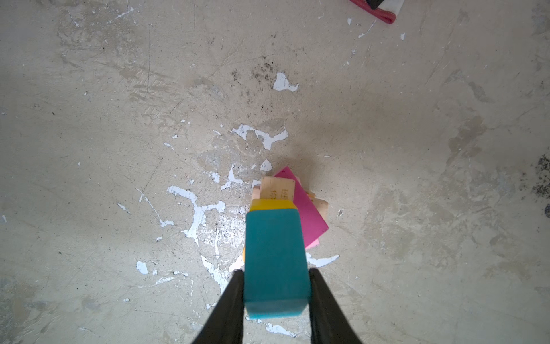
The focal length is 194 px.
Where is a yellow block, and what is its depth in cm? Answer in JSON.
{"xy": [270, 205], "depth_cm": 11.4}
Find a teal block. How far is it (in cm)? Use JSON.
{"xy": [275, 244], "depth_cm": 9.6}
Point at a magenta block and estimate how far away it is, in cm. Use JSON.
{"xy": [309, 208], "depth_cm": 15.7}
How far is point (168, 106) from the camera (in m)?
0.231
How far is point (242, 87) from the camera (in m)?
0.236
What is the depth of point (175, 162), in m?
0.234
